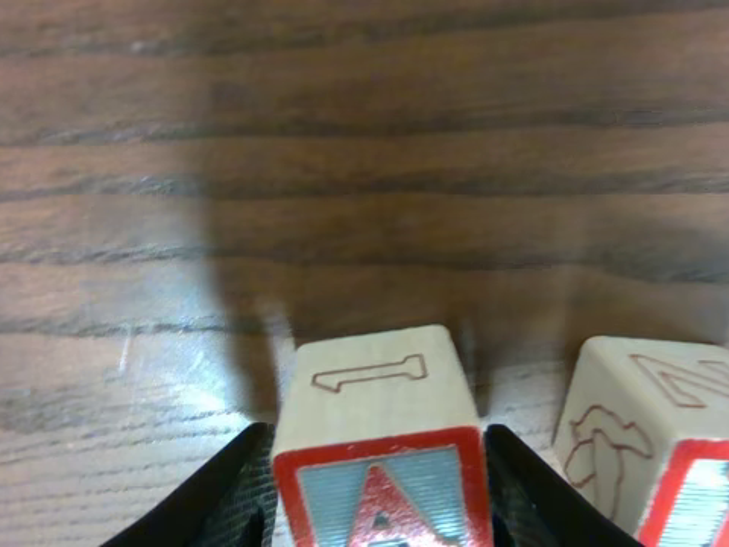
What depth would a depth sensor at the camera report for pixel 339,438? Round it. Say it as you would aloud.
seven centimetres
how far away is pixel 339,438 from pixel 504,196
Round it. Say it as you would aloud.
five centimetres
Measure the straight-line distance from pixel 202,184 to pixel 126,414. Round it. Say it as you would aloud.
five centimetres
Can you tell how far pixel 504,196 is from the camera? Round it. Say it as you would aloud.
nine centimetres
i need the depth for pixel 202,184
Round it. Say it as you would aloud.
eight centimetres
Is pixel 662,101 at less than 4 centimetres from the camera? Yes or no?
no
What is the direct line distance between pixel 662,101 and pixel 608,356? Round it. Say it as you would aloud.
four centimetres
